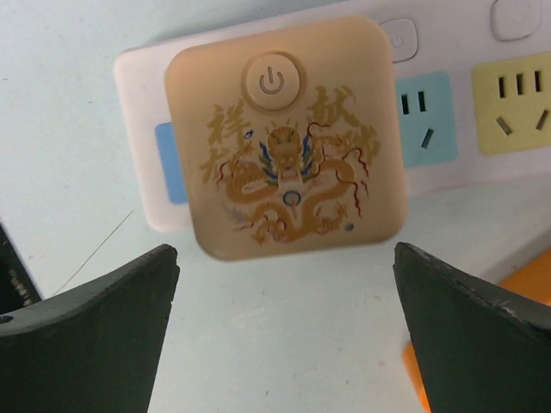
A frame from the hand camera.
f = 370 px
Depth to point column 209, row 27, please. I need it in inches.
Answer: about 6.7 inches
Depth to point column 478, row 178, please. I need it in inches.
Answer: about 5.5 inches
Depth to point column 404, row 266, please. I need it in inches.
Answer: about 5.4 inches
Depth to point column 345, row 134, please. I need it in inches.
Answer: about 3.4 inches
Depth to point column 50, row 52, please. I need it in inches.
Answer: about 7.4 inches
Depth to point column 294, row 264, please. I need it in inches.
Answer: about 7.3 inches
